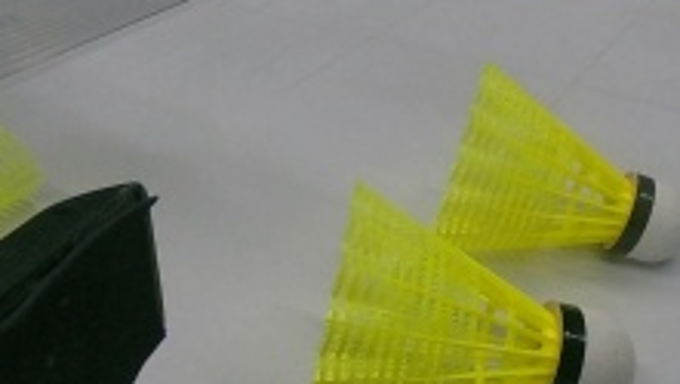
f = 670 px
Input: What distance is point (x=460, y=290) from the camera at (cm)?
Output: 15.4
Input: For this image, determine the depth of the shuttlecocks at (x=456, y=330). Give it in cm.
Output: 15.0
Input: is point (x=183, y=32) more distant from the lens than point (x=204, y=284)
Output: Yes
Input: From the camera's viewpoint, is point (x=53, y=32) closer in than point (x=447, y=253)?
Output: No
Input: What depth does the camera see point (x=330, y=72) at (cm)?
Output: 34.2
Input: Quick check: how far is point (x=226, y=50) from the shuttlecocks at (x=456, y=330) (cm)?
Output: 26.5
